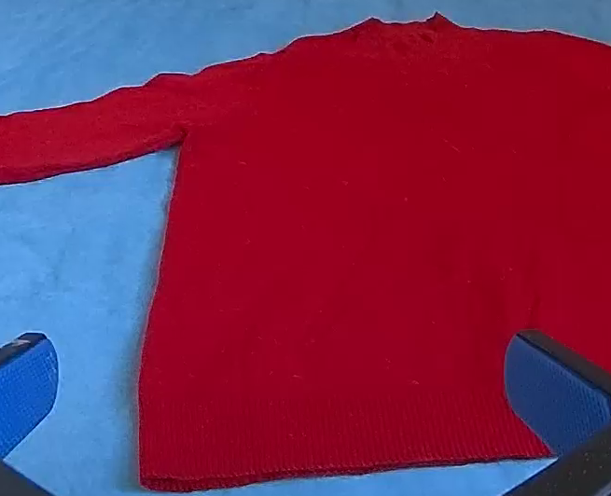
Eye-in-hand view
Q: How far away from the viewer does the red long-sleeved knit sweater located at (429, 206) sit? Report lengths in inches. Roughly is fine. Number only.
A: 20
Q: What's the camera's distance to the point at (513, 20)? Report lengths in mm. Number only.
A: 788
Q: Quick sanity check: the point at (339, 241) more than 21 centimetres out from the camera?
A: yes
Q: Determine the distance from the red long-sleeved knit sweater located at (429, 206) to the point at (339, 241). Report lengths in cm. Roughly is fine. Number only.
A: 8
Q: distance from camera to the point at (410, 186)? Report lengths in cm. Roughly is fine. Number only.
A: 53
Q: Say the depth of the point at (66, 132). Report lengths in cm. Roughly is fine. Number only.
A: 62
